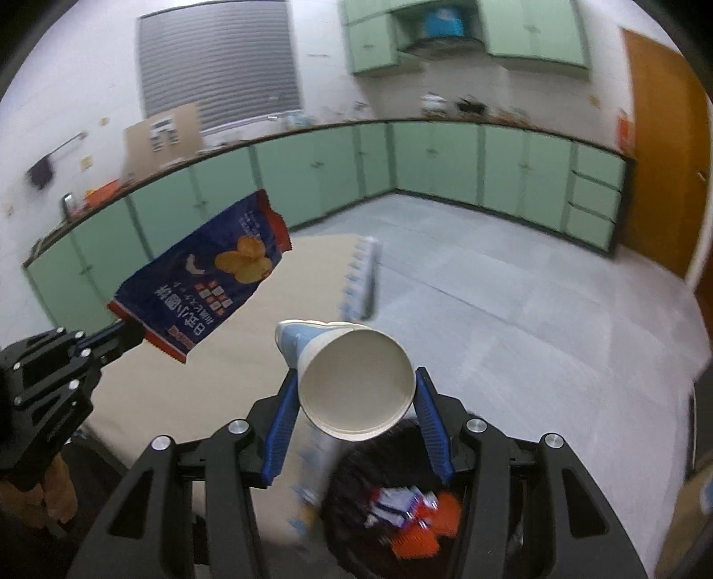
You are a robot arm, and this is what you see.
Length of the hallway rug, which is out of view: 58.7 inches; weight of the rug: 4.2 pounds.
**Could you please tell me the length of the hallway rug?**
58.7 inches

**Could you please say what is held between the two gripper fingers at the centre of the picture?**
It is a paper cup.

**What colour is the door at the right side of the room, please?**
Brown

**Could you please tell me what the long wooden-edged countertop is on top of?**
The countertop is on top of the row of lower cabinets.

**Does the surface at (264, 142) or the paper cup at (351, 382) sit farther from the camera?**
surface at (264, 142)

